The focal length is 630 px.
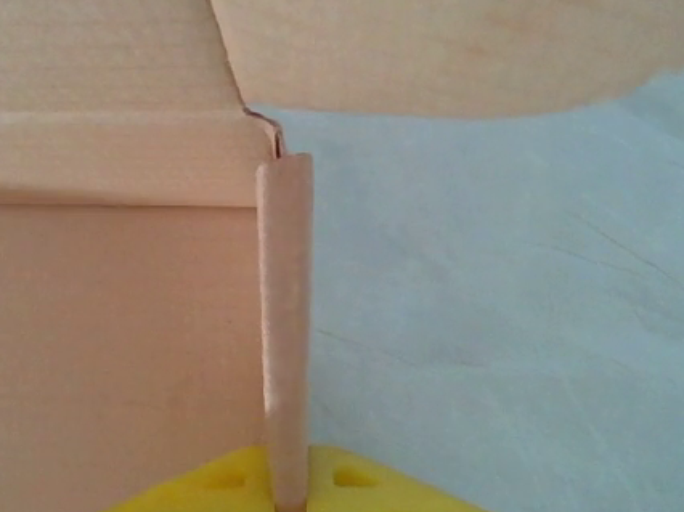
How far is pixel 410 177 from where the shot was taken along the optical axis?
0.210m

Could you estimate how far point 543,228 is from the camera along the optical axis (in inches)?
8.11

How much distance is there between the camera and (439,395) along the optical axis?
0.189 m

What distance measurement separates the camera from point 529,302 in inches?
7.82

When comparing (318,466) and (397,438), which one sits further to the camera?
(397,438)

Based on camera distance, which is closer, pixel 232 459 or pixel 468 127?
pixel 232 459

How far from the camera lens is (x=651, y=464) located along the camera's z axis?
0.185 metres

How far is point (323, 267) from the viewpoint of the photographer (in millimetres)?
200

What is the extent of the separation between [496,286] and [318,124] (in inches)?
3.11

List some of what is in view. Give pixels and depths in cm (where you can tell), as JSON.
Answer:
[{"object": "box", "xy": [16, 369]}, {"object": "pale table", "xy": [578, 337], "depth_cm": 19.6}]

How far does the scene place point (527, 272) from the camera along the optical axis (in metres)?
0.201

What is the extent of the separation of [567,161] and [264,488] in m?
0.171

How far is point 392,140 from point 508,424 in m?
0.096

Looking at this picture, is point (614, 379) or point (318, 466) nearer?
point (318, 466)

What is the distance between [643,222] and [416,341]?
0.082 metres

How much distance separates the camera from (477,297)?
0.198 m

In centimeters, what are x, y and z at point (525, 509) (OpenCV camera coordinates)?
(5.0, 7.0, 18.0)

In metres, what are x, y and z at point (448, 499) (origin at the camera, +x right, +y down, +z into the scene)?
(0.012, 0.028, 0.075)
